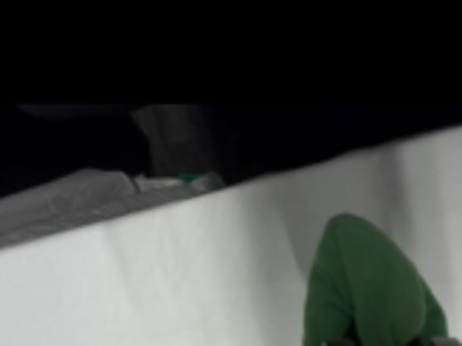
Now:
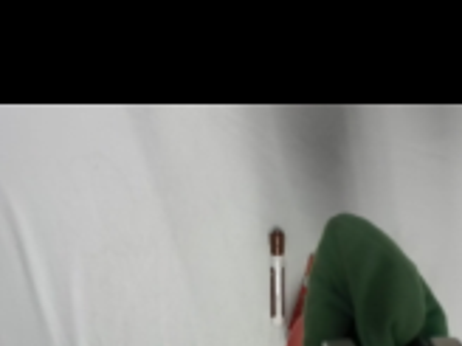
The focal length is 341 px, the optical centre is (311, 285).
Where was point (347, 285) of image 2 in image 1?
moved
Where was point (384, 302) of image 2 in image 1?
moved
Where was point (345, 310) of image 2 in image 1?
moved
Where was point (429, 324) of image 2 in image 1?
on the gripper
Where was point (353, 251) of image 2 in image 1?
moved
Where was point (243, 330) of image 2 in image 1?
out of view
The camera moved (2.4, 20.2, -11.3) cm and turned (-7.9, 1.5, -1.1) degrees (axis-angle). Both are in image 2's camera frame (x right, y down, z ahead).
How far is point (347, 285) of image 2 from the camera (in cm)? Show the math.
Match in image 1: it moved, so can't triangulate
Estimated depth ≈ 13.4 cm
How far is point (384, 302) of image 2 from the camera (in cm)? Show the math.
Match in image 1: it moved, so can't triangulate
Estimated depth ≈ 12.6 cm
